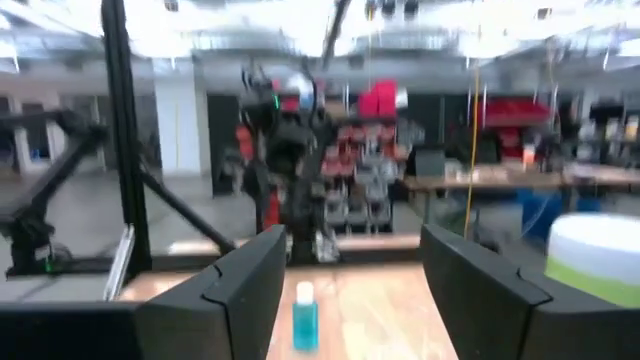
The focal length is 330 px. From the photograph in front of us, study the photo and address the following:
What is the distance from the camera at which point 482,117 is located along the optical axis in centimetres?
437.7

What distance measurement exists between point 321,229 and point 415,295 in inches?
9.48

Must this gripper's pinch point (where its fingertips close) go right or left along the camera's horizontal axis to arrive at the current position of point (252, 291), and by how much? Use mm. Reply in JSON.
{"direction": "left", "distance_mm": 26}

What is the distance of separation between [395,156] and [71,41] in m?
4.502

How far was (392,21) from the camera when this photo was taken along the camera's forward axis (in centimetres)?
447.8

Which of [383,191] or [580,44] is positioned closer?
[383,191]

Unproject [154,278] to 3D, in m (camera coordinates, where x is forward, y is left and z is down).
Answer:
(0.677, 0.351, 0.205)

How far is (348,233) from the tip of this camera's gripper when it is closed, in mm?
2268

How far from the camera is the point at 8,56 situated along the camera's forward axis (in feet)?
13.587

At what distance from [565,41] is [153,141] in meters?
6.132

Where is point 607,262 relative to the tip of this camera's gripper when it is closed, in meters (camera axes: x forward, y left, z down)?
(0.159, -0.229, 0.050)

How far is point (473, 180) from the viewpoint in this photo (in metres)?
2.209

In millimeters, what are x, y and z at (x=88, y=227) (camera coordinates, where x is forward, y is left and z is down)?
(3402, 2470, 491)

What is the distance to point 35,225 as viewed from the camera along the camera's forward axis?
66.8cm

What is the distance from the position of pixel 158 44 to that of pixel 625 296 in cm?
541.4

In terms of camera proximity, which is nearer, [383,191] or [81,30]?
[383,191]

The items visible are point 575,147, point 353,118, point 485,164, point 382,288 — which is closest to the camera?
point 382,288

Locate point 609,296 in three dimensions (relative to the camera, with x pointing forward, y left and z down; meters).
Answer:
(0.271, -0.244, 0.097)

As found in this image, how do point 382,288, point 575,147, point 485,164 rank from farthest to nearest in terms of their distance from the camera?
point 575,147
point 485,164
point 382,288

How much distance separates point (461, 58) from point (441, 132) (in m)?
1.097

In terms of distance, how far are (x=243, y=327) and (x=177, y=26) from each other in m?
5.313

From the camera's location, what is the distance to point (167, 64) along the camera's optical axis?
4.767 m

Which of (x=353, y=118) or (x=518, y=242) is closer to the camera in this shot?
(x=353, y=118)

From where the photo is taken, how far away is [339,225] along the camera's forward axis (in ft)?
7.667

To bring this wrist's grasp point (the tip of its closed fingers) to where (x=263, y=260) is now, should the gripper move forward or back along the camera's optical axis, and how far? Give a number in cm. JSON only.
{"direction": "back", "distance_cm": 3.1}

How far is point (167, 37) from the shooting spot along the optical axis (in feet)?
14.878

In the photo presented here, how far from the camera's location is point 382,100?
2258 millimetres
